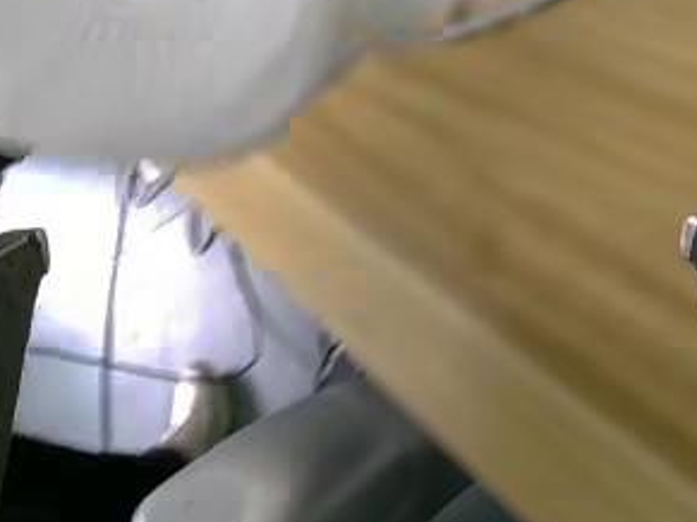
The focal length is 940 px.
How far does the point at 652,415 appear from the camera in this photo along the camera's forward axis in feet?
1.162

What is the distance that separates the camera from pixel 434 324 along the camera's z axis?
1.410 ft

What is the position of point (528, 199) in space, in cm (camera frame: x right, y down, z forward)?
(7.7, -2.7, 40.8)

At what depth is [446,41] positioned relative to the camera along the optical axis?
0.457 meters

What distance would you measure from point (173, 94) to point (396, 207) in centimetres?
34.8

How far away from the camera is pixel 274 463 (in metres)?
0.550

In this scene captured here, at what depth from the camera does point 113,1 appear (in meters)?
0.110

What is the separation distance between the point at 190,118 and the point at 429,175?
13.33 inches

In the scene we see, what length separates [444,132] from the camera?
447mm

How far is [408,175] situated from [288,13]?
34.9 cm

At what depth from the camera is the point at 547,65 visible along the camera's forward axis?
0.413 metres

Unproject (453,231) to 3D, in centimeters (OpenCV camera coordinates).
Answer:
(4.7, -1.4, 43.1)

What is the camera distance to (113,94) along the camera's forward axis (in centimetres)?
11.3

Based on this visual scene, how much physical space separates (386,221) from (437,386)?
8.6 centimetres

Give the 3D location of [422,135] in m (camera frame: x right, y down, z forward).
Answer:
(0.036, -0.062, 0.456)

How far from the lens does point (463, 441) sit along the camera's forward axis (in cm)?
40.8

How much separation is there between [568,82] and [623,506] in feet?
0.563
